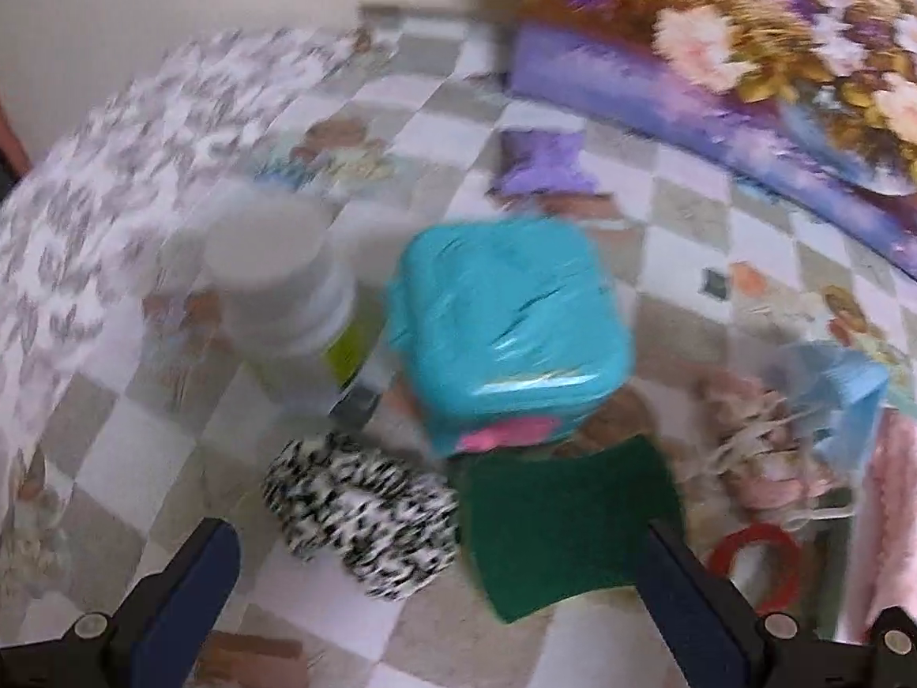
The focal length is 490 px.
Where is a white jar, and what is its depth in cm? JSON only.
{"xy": [283, 295], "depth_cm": 16.3}
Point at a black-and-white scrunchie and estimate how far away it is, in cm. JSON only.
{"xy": [367, 513], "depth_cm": 18.9}
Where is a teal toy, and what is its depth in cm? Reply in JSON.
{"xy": [505, 336], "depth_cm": 16.2}
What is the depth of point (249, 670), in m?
0.19
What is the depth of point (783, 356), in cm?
25.6
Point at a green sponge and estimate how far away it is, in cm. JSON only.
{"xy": [563, 529], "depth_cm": 19.2}
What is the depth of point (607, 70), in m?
0.32
